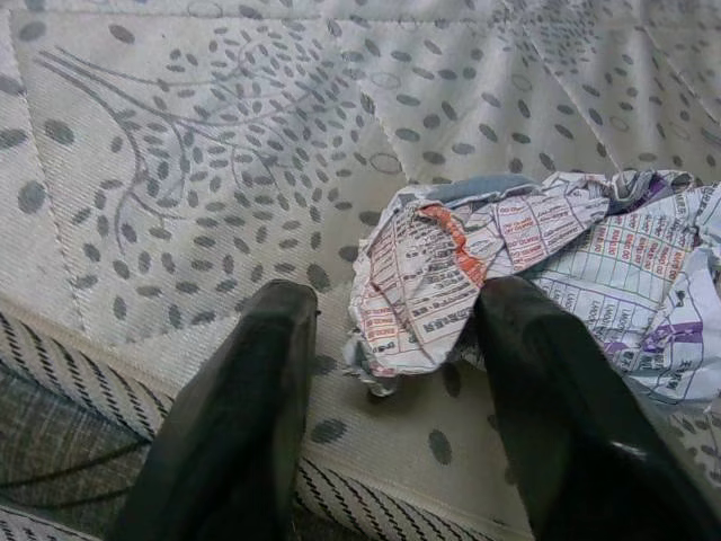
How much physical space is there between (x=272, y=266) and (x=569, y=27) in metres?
0.19

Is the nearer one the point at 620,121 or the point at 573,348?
the point at 573,348

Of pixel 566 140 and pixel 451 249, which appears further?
pixel 566 140

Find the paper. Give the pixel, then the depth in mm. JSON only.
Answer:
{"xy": [496, 254], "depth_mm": 105}

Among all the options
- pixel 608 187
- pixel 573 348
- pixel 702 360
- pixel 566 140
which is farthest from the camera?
pixel 566 140

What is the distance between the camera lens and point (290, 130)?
0.13 meters

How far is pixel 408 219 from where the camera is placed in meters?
0.12

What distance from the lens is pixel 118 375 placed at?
3.48 inches

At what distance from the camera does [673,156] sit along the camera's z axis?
19.3 cm

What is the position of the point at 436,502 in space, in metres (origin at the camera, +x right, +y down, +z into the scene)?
(0.016, 0.049, 0.096)

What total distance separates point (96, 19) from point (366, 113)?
0.08 meters

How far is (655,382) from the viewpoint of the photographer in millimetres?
98

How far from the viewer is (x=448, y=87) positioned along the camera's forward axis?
162 millimetres

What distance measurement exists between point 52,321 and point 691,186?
0.480 feet

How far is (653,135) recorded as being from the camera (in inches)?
7.67

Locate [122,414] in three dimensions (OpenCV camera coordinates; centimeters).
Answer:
(-4.5, 2.7, 8.6)

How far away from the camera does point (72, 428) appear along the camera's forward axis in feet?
0.29

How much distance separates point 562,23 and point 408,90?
0.11 meters
